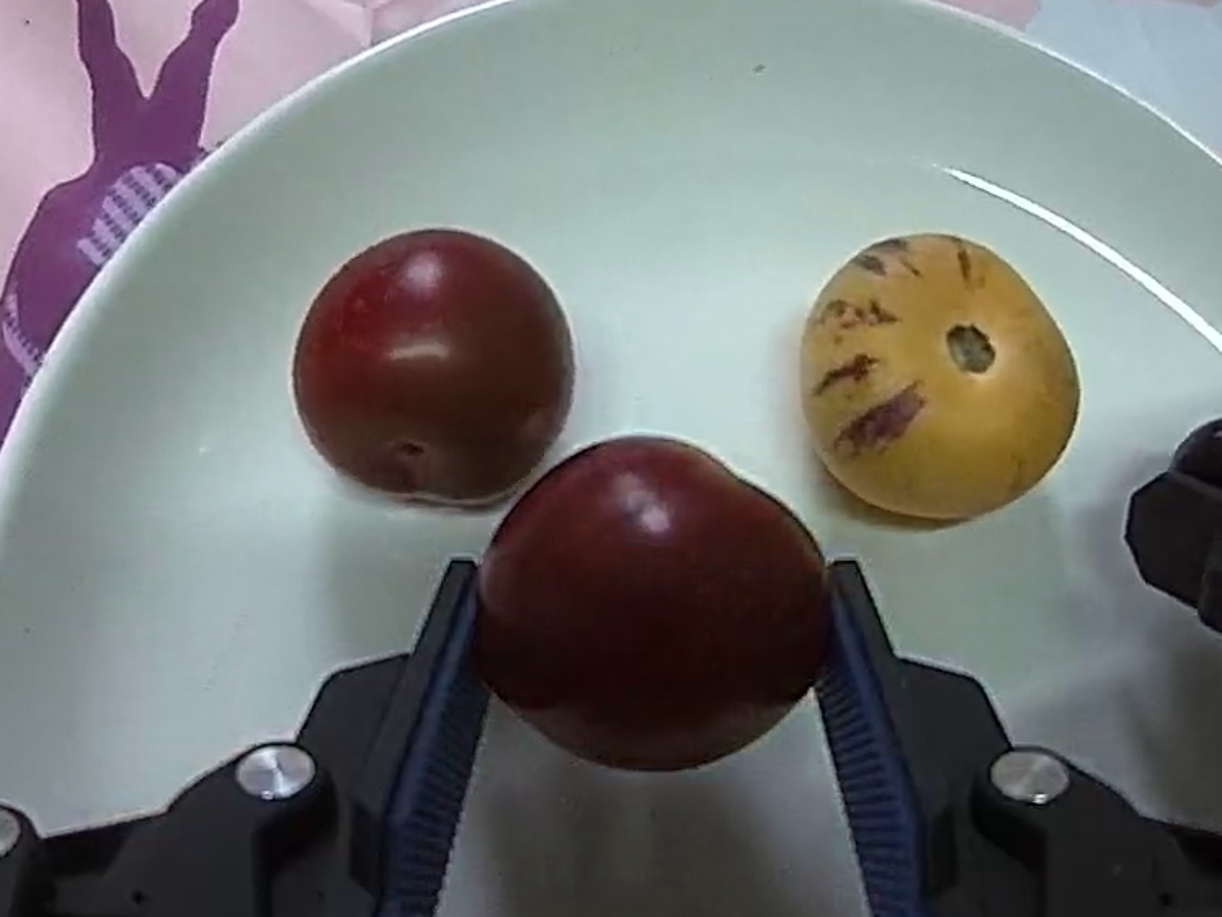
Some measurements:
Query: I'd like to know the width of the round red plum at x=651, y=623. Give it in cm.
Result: 3.8 cm, roughly.
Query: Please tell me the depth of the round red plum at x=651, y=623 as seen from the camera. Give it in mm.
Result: The camera is 99 mm from the round red plum at x=651, y=623.
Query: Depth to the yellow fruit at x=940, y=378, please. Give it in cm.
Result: Close to 14.2 cm.
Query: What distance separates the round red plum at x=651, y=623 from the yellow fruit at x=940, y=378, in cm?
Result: Just about 6.4 cm.
